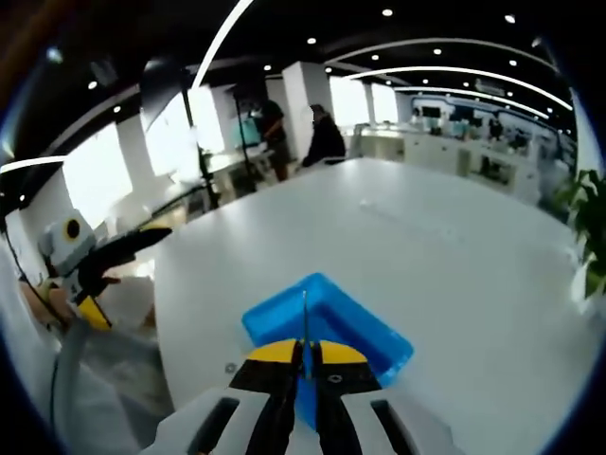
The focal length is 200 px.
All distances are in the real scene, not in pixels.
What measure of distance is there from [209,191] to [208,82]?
12.226 feet

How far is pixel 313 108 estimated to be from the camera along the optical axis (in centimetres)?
170.8

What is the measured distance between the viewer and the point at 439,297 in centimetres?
25.5

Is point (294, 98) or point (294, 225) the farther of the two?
point (294, 98)

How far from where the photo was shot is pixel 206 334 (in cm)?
26.7

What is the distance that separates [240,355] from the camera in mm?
233

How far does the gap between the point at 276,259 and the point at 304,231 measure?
110mm

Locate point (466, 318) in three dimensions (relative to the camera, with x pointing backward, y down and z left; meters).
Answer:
(-0.209, 0.112, -0.237)

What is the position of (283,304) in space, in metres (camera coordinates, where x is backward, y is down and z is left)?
(-0.256, 0.084, 0.029)

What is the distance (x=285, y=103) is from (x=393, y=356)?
15.604ft

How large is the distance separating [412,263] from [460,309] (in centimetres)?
12.8

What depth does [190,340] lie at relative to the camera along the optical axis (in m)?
0.256

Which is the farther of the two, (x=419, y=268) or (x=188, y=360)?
(x=419, y=268)

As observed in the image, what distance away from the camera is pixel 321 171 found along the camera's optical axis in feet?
3.063

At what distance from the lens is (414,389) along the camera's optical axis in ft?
0.515

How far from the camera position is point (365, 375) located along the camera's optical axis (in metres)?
0.064

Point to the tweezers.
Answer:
[306,331]
